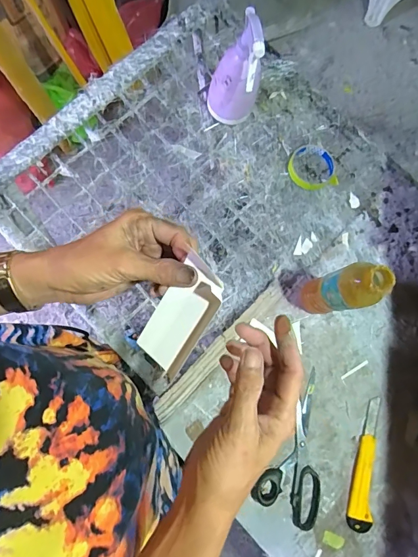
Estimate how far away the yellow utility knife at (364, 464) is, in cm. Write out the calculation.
Edges: (370, 399), (360, 533)
True size parallel to the image plane ≈ 21.8 cm
Size in pixels = √((370 - 360)² + (533 - 399)²) = 134 px
Focal length ≈ 380 px
Distance = focal length · true size / size in pixels = 380 · 21.8 / 134 = 61.8 cm
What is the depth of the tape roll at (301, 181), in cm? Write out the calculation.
Edges: (287, 167), (335, 167)
True size parallel to the image plane ≈ 9.0 cm
Size in pixels = 335 - 287 = 48 px
Distance = focal length · true size / size in pixels = 380 · 9.0 / 48 = 71.2 cm
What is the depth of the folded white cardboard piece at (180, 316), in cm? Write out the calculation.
Edges: (210, 269), (155, 362)
True size parallel to the image plane ≈ 8.9 cm
Size in pixels = √((210 - 155)² + (362 - 269)²) = 108 px
Distance = focal length · true size / size in pixels = 380 · 8.9 / 108 = 31.3 cm
